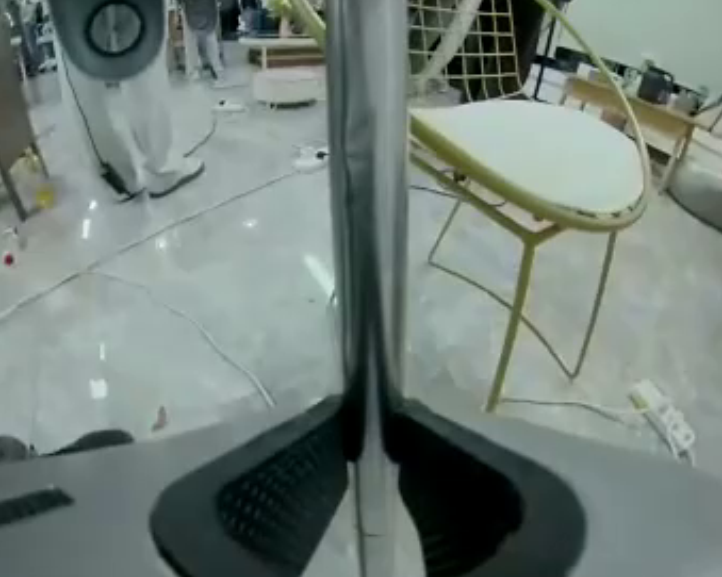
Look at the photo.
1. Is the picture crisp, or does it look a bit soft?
It looks rather soft, with little fine detail, especially in the background.
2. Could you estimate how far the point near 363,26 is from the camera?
about 59 millimeters
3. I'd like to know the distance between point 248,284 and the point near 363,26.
about 804 millimeters
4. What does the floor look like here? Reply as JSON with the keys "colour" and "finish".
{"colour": "pale grey-white", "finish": "shiny"}
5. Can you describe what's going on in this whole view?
A shiny metal pole runs down the middle of the view, with the gripper's dark, textured fingers on either side of it at the bottom. Behind it is an indoor space with a gold-framed chair with a white seat on the right, and pale cables and a power strip lying on the floor. Farther back there are people, a white object with a round grey top, and low furniture holding assorted items.
